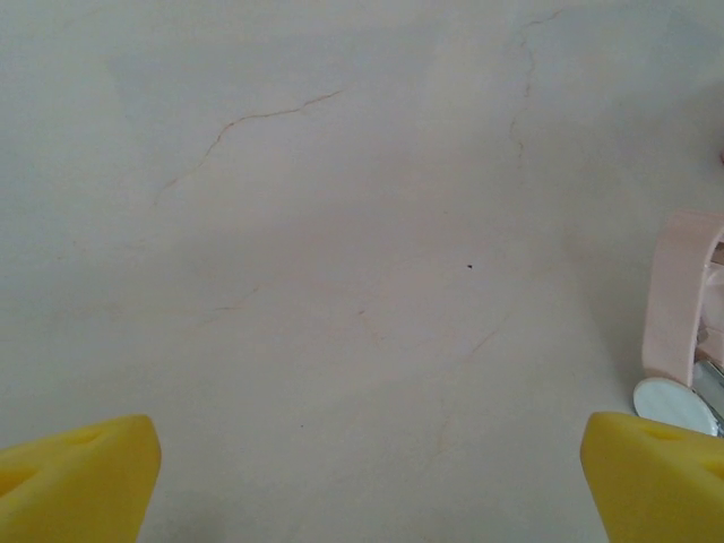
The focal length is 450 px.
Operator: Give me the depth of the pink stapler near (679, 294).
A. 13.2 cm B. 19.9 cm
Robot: A.
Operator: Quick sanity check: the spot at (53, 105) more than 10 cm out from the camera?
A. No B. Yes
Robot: B.
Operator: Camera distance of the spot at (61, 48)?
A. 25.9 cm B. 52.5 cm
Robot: A.
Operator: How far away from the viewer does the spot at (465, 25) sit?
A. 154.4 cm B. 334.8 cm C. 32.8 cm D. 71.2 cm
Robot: C.
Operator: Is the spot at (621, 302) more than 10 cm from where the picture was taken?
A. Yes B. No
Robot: A.
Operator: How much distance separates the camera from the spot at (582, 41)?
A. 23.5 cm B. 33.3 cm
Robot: B.
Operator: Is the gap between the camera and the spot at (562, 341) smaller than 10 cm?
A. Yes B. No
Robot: B.
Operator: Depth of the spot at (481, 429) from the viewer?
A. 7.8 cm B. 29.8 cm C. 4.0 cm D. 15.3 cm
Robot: D.
